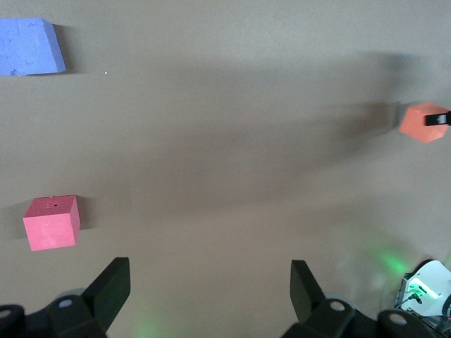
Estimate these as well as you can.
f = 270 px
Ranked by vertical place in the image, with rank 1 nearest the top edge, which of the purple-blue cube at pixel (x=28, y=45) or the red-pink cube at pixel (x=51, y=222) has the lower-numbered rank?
The purple-blue cube

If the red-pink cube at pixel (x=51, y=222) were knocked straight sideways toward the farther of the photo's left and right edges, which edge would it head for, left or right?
Right

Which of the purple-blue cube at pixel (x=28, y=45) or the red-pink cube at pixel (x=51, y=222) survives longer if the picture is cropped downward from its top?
The red-pink cube

